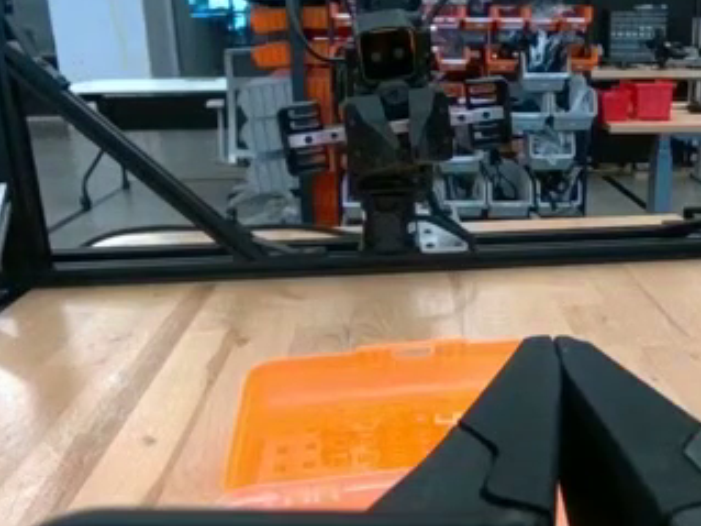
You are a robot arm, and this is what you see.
Q1. depth from camera for the spot at pixel (368, 73)
A1. 1.8 ft from the camera.

Q2. Work out how far the spot at pixel (172, 111) is from the camera's viewpoint.
A2. Approximately 14.0 ft.

Q3. Depth to the spot at pixel (321, 23), please.
A3. Around 8.4 ft.

